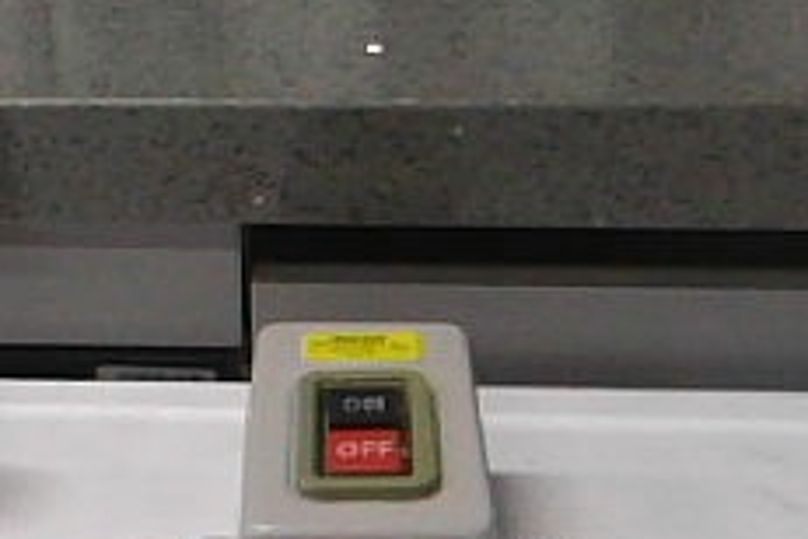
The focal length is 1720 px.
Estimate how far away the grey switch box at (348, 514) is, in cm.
38.1
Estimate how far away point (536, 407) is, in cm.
51.6
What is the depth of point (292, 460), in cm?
40.4
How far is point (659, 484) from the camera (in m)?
0.477
